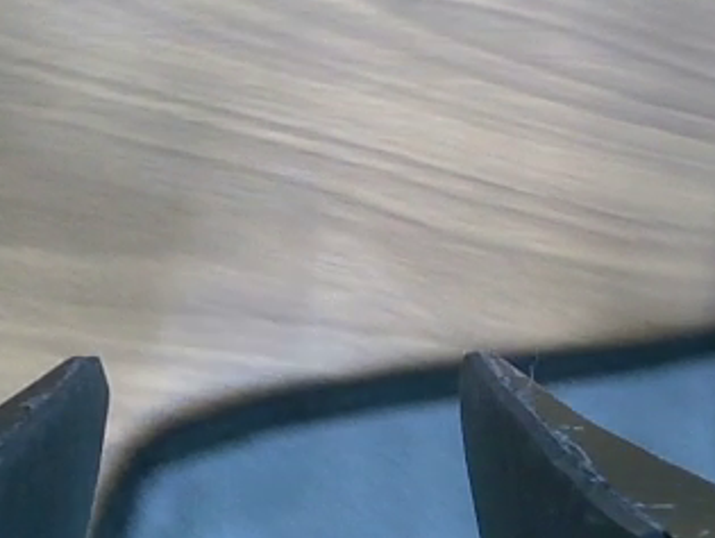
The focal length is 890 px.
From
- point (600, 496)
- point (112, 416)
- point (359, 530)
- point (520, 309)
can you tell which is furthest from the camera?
point (520, 309)

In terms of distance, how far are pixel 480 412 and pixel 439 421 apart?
107 mm

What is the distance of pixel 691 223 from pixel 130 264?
6.92 inches

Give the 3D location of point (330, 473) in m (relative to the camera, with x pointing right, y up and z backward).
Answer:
(-0.007, -0.053, -0.231)

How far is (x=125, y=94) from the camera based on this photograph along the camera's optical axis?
0.207 meters

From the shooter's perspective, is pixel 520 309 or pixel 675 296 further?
pixel 675 296

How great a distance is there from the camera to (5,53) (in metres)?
0.195

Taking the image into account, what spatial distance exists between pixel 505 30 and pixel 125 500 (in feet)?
0.535

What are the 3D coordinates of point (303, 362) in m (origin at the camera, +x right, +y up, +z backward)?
(-0.014, -0.023, -0.227)

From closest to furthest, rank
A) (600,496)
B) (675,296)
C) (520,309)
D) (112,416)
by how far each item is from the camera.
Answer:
1. (600,496)
2. (112,416)
3. (520,309)
4. (675,296)

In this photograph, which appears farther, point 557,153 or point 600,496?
point 557,153

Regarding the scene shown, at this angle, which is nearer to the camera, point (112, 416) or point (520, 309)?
point (112, 416)

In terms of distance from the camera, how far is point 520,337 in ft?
0.840

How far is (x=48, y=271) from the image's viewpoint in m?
0.200

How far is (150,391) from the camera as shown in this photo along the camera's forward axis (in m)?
0.211

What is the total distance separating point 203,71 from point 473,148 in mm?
79

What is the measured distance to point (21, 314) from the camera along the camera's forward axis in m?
0.197

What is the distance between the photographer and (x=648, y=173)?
27.5 centimetres

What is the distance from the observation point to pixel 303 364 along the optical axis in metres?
0.227

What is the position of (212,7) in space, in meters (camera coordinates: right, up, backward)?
(-0.036, 0.065, -0.216)

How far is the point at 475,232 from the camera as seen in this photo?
0.249 m

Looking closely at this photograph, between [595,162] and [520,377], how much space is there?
152 mm
